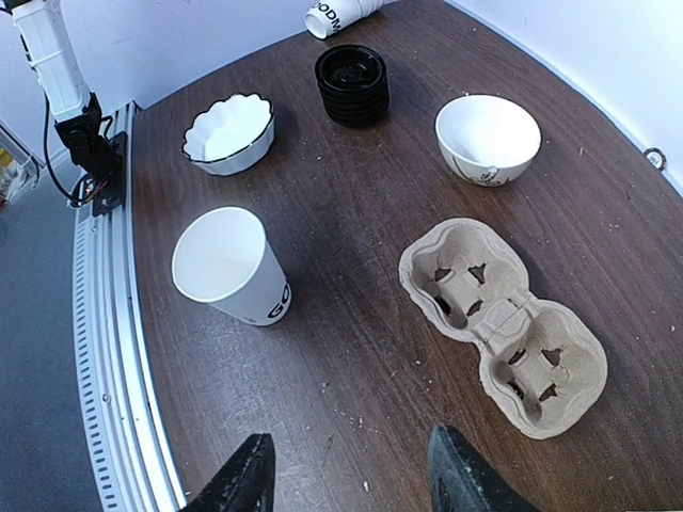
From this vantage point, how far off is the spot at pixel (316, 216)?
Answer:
41.6 centimetres from the camera.
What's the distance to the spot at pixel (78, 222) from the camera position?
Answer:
It's roughly 50.0 centimetres from the lens.
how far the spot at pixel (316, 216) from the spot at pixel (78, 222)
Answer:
I get 43.2 centimetres.
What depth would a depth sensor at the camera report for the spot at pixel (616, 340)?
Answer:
The depth is 28.8 centimetres.
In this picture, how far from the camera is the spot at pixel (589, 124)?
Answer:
41.6 centimetres, roughly.
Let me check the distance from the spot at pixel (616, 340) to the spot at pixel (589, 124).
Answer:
My estimate is 31.1 centimetres.
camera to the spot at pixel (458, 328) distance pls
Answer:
30.6 centimetres.
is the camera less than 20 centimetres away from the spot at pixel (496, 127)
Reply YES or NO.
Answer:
NO
